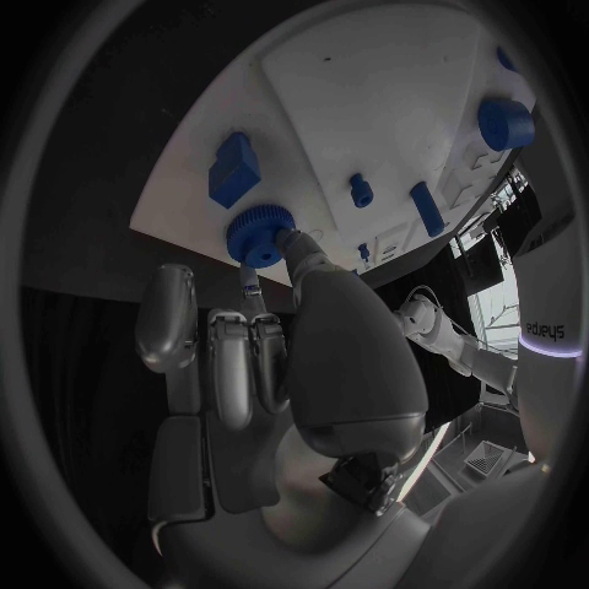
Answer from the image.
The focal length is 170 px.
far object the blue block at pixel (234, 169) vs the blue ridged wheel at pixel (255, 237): The blue ridged wheel.
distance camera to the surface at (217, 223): 11.4 centimetres.
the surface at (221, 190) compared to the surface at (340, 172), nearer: The surface at (221, 190).
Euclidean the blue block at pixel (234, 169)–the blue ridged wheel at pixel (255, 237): 6.1 centimetres.
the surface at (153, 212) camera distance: 8.1 centimetres.
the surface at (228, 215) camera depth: 11.1 centimetres.
